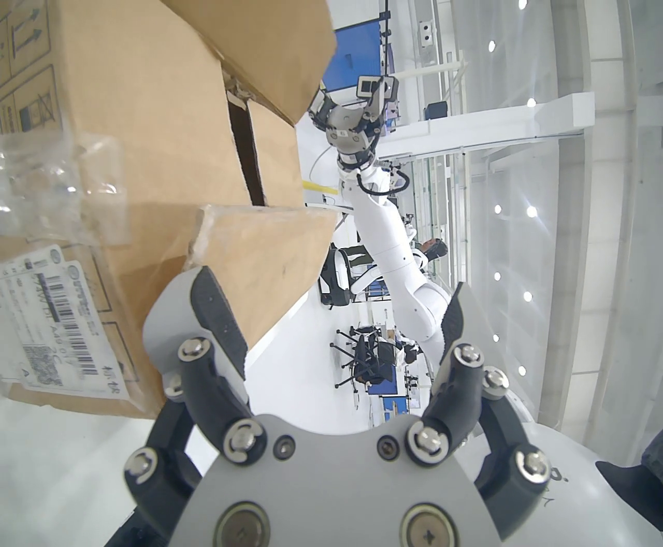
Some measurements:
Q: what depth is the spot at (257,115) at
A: Roughly 0.258 m.
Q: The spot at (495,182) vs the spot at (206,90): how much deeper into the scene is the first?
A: Roughly 6.403 m.
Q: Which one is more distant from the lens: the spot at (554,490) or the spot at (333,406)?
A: The spot at (333,406).
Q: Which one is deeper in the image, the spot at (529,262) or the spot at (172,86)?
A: The spot at (529,262).
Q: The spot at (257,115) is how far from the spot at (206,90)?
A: Roughly 0.098 m.
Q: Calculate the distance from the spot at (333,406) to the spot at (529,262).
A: Roughly 6.018 m.
